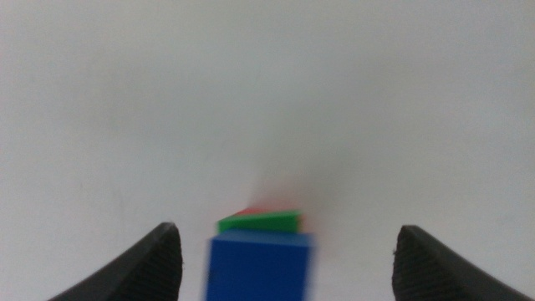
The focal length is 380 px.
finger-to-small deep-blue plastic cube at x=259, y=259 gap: 92 mm
